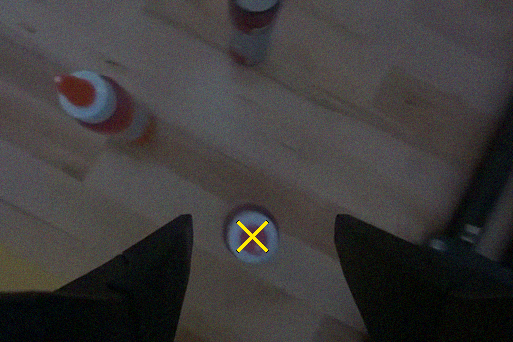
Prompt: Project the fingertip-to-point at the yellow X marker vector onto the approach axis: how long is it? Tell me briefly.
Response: The point at the yellow X marker: 2.2 inches.

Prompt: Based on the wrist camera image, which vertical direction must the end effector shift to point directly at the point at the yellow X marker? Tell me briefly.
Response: The gripper should go down.

